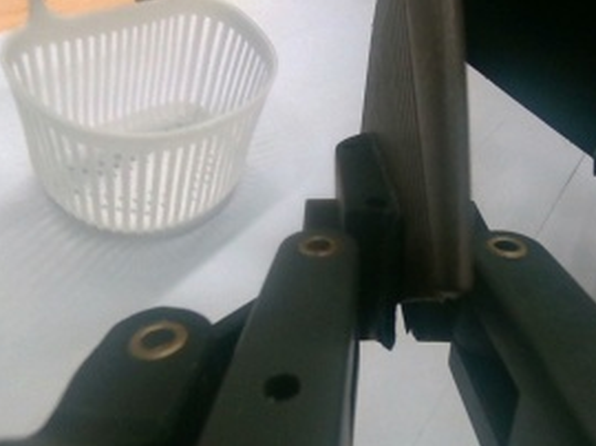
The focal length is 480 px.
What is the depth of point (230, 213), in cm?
32.1
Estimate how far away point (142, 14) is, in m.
0.269
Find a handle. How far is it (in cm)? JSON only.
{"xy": [38, 12], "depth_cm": 22.3}
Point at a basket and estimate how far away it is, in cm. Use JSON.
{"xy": [140, 80], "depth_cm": 30.5}
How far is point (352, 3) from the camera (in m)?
0.557
